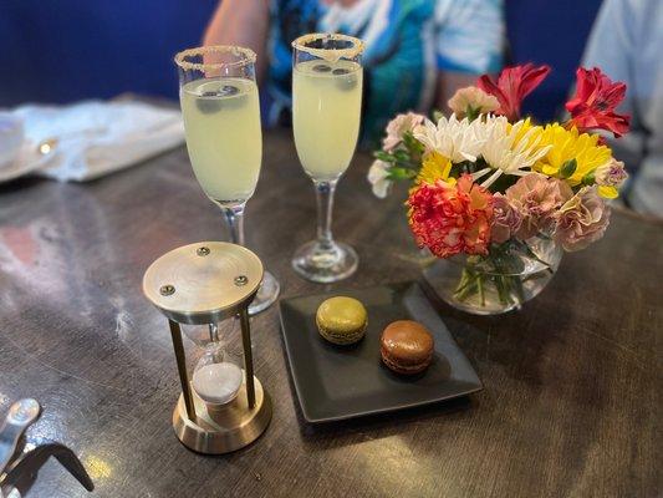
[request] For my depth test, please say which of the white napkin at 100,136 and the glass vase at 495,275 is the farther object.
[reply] The white napkin
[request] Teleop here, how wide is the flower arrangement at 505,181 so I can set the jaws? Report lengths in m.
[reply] Around 0.169 m
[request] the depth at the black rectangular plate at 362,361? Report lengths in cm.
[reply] Around 52.7 cm
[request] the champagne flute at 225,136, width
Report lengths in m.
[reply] Around 0.054 m
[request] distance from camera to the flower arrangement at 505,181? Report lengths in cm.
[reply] Around 51.7 cm
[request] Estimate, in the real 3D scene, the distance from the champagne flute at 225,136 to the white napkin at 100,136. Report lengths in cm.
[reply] Around 37.0 cm
